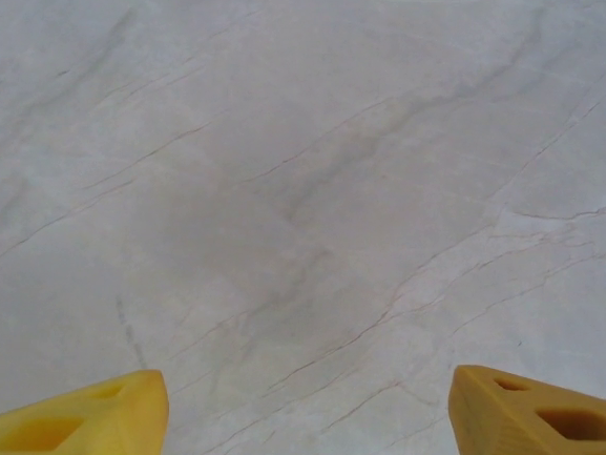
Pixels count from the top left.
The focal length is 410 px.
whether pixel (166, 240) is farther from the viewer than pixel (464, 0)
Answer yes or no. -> No
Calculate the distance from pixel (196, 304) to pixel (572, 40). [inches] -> 9.1
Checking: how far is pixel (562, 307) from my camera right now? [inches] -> 7.4
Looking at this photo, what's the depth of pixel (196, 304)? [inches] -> 7.0
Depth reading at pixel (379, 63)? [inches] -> 8.1
